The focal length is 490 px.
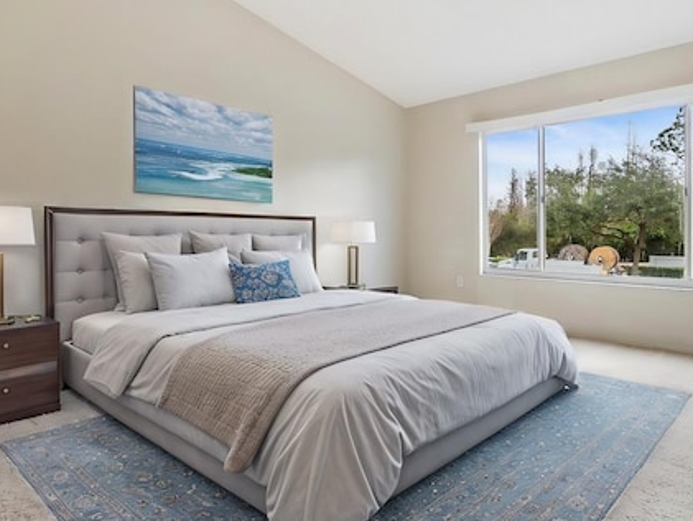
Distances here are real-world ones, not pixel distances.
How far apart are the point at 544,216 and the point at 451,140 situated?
4.45 feet

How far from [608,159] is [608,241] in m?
0.79

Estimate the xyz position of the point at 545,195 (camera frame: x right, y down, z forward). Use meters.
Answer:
(2.08, -0.68, 4.94)

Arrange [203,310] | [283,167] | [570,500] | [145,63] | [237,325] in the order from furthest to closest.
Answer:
[283,167] → [145,63] → [203,310] → [237,325] → [570,500]

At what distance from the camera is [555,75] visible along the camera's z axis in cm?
461

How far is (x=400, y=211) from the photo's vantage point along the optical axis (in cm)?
591

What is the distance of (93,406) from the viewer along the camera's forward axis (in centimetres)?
306

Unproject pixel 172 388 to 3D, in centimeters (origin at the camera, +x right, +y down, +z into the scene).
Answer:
(-76, 56, 220)

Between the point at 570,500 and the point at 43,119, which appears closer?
the point at 570,500

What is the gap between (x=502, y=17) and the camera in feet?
12.7

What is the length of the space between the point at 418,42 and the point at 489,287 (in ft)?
8.62

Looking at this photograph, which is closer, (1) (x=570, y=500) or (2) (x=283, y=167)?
(1) (x=570, y=500)

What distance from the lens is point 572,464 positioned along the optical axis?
2.18 m

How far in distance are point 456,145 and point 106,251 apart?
3724 mm

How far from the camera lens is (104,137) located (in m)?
3.59

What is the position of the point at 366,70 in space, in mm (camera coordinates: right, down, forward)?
(223, -2034, 5121)

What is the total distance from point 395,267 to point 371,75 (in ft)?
7.34

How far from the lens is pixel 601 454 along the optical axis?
7.43ft

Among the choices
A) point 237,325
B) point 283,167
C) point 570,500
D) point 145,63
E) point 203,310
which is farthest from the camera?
point 283,167

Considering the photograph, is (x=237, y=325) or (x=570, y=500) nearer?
(x=570, y=500)

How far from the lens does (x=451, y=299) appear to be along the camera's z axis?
5559 mm

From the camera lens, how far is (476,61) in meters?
4.60

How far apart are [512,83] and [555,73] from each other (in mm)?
444
